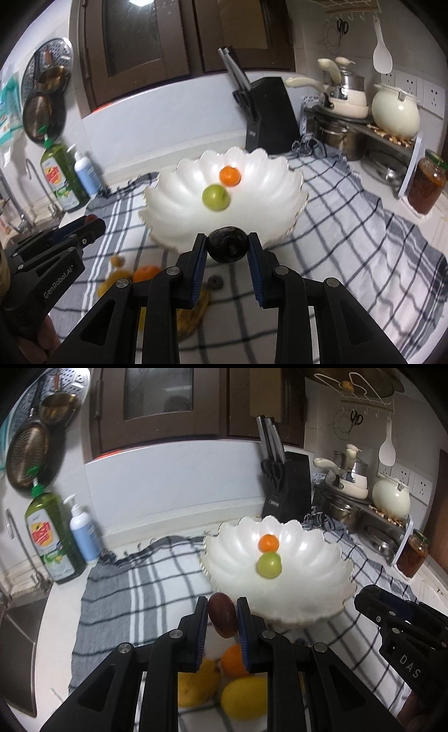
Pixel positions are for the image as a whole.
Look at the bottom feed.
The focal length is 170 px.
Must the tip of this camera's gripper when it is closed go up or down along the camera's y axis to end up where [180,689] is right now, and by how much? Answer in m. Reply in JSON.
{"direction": "down", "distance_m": 0.111}

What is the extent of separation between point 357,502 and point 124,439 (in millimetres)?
717

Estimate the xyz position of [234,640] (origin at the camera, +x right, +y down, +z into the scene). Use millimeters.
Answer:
(19, 121, 231)

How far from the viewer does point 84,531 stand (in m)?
0.306

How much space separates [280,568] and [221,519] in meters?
0.282

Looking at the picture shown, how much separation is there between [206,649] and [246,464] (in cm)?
48.8

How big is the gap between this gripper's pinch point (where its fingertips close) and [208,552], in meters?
0.184

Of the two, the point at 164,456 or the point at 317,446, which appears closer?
the point at 164,456

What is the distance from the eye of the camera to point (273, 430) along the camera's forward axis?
310 millimetres

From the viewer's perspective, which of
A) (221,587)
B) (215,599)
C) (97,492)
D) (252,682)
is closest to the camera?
(215,599)

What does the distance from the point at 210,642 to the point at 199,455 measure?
1.410 ft

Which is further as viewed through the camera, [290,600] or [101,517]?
[101,517]

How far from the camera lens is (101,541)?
39.2cm

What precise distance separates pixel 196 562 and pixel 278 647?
31.8 cm

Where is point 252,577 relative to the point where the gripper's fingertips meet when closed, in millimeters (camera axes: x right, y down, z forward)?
(59, 2, 197)

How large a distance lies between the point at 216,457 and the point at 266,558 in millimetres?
314

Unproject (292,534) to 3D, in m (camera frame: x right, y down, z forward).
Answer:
(0.167, -0.057, 0.384)

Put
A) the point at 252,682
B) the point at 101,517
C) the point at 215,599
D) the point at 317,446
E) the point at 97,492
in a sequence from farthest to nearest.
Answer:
the point at 317,446
the point at 101,517
the point at 97,492
the point at 252,682
the point at 215,599

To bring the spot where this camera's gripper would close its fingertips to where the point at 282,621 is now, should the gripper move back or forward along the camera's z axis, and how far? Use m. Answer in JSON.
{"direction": "forward", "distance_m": 0.058}

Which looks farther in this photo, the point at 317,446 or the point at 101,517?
the point at 317,446

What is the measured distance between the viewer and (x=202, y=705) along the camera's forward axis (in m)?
0.152

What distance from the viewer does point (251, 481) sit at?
503 mm

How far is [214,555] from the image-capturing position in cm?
32.2

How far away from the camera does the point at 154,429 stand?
0.334m

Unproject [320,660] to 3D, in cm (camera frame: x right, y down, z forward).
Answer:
(4.0, 4.1, 5.3)

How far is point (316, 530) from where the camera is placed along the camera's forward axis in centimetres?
35.0

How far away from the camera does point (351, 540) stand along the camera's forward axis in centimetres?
43.7
